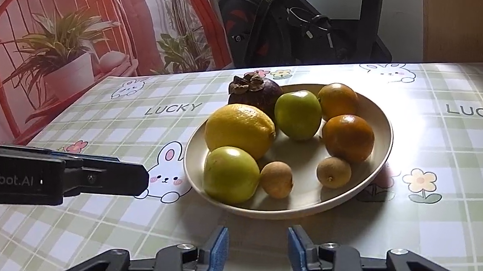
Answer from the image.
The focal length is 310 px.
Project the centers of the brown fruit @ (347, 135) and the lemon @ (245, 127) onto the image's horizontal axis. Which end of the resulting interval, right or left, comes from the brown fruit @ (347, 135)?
right
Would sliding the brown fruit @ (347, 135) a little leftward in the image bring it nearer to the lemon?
yes
